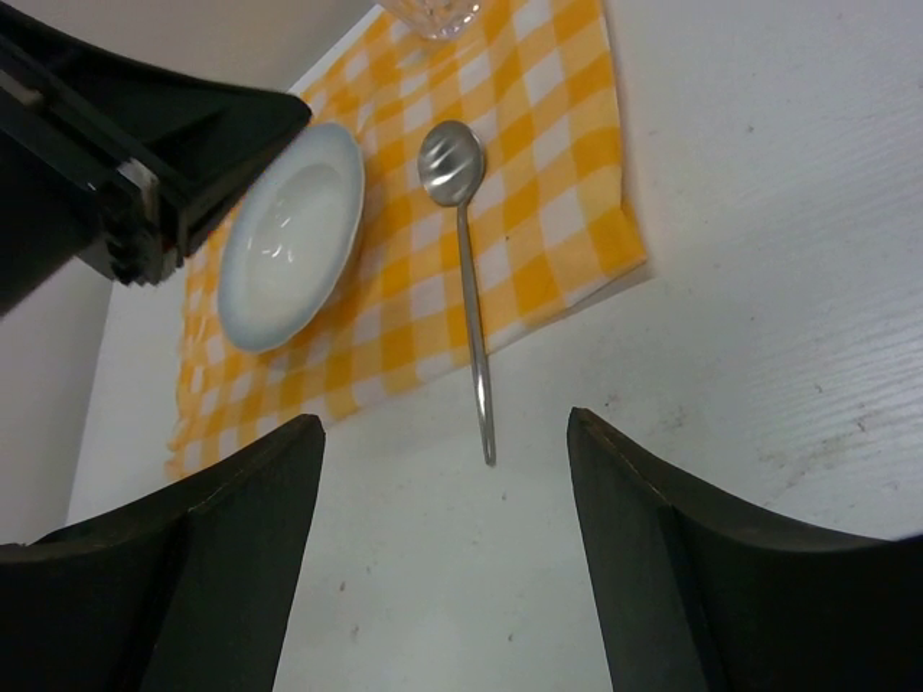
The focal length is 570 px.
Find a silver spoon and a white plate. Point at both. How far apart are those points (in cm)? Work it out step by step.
Silver spoon: pixel (450, 162), depth ≈ 34.7 cm
White plate: pixel (290, 245), depth ≈ 45.9 cm
Difference in the image plane ≈ 13.5 cm
Depth difference = 45.9 - 34.7 = 11.2 cm
Distance = √(difference in the image plane² + depth difference²) = √(13.5² + 11.2²) = 17.5 cm
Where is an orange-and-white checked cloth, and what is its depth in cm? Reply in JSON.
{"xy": [527, 75], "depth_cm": 33.2}
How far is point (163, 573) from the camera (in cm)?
7.1
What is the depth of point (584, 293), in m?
0.270
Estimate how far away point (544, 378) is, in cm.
28.3
